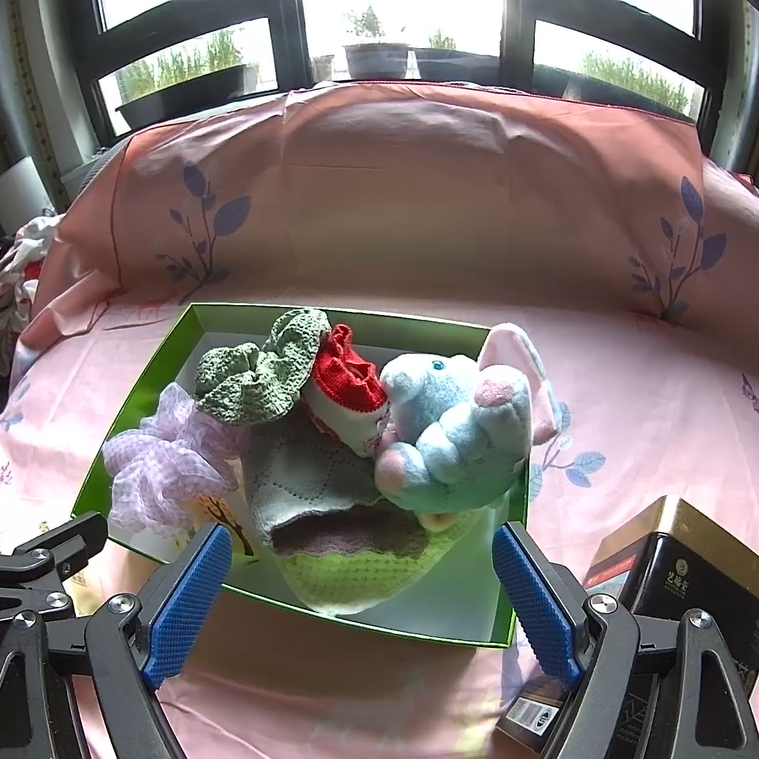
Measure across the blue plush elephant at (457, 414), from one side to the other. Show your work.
Actual span ≈ 9.0 cm
Opposite edges: (439, 356), (485, 504)
Apparent span = √((485 - 439)² + (504 - 356)²) = 155 px
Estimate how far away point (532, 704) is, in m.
0.143
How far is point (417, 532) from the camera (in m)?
0.228
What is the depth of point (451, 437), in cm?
18.7
